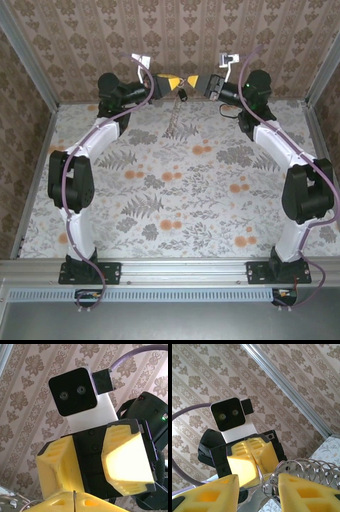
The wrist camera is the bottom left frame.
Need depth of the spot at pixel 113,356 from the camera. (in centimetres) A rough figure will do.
Looks like 68 cm.
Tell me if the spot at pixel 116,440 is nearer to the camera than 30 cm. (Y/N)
Y
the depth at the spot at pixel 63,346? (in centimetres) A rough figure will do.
Its depth is about 67 cm.
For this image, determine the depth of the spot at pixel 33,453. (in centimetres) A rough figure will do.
Depth: 74 cm.
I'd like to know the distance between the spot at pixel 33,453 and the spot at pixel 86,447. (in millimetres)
Estimated: 583 mm.
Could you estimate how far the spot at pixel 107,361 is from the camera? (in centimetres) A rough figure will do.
Looks like 68 cm.
